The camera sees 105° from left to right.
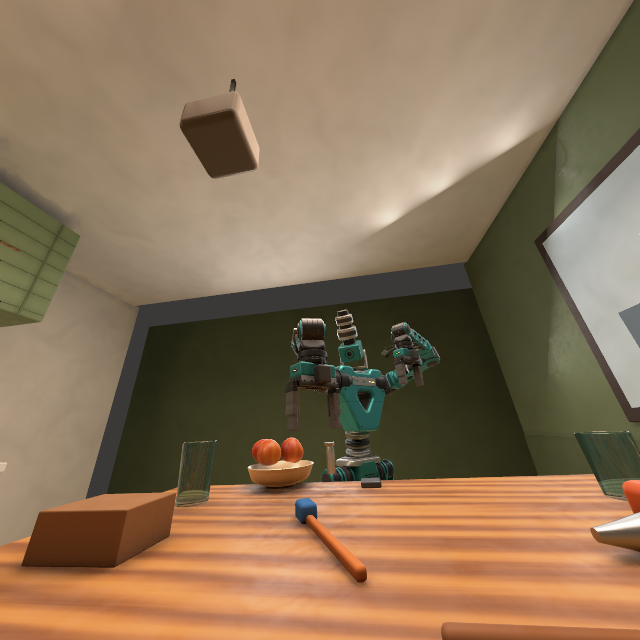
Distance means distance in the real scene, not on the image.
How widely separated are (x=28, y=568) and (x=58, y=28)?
87.82 inches

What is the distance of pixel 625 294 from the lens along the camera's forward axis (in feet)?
4.592

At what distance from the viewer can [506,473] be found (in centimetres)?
290.9

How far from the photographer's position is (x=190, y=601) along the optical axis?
0.708ft

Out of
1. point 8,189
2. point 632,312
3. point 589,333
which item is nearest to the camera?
point 632,312

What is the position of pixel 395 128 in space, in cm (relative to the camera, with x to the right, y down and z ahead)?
(53.7, -136.1, 172.4)

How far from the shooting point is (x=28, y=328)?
8.364 ft

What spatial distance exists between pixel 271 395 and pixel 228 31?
3638 millimetres

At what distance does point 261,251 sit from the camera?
282.5cm

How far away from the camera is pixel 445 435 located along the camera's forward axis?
3160 mm

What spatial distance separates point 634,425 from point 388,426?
2235mm

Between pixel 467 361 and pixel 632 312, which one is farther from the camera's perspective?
pixel 467 361

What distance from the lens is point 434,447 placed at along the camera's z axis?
10.260 ft

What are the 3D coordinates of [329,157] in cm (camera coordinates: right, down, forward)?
(7.4, -126.2, 188.4)

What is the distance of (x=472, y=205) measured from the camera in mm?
2379

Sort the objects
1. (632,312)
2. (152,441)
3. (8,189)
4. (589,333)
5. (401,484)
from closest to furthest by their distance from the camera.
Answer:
(401,484) → (632,312) → (589,333) → (8,189) → (152,441)

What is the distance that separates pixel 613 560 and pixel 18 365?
3.994 metres

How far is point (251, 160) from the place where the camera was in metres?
1.134

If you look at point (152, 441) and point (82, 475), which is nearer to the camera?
point (82, 475)

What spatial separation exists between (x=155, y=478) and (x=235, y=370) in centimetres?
183.4

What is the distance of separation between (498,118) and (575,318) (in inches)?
59.61

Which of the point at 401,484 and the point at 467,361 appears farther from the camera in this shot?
the point at 467,361

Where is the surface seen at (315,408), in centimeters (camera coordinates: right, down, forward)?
(-6.6, 129.5, 354.9)
